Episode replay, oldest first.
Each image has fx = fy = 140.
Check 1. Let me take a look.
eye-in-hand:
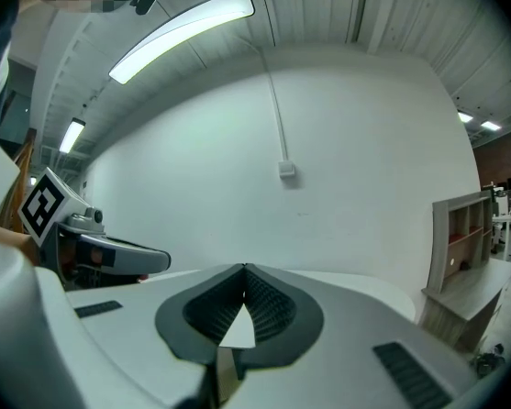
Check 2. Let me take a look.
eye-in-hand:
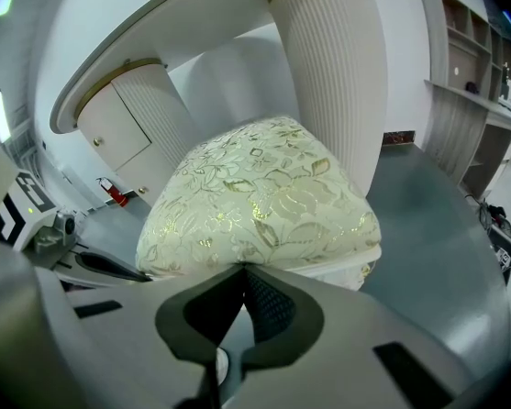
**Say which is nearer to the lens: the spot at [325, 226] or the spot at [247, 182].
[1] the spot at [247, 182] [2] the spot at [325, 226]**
2

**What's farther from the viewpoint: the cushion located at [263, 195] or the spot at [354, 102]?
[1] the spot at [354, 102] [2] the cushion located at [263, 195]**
1

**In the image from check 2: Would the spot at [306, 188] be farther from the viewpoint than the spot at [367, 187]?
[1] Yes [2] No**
2

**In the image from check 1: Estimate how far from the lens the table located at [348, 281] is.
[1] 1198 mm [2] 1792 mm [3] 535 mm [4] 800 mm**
3

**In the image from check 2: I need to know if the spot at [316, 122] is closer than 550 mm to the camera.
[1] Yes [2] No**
1

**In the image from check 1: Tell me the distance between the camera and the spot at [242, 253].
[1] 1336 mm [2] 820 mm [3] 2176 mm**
2

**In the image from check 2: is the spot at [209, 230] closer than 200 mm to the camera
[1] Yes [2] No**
1

